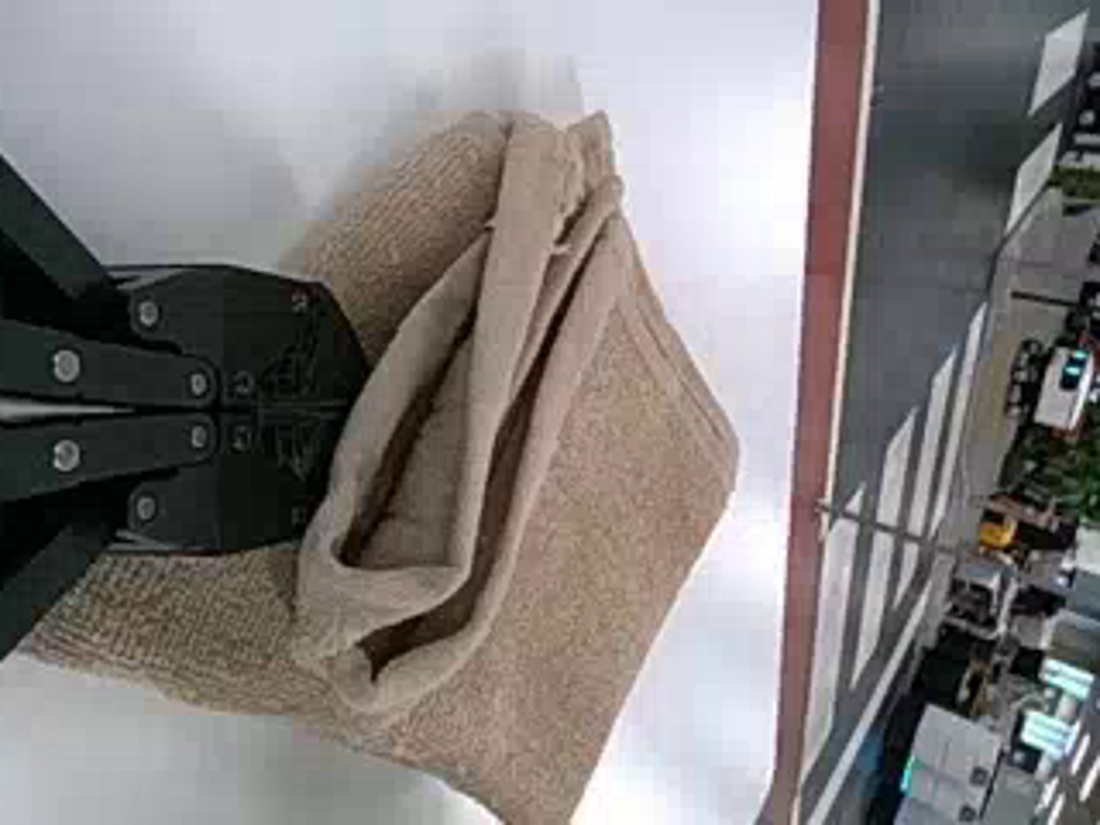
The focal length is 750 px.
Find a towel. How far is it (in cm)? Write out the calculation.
Pixel: (438, 630)
Edge pixels: (302, 722), (600, 118)
Span in pixels = √((600 - 302)² + (722 - 118)²) = 674 px
True span ≈ 21.5 cm
Depth = focal length · true span / span in pixels = 750 · 21.5 / 674 = 23.9 cm
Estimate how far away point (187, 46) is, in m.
0.173
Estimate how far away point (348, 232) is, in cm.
20.7
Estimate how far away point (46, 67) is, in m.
0.156
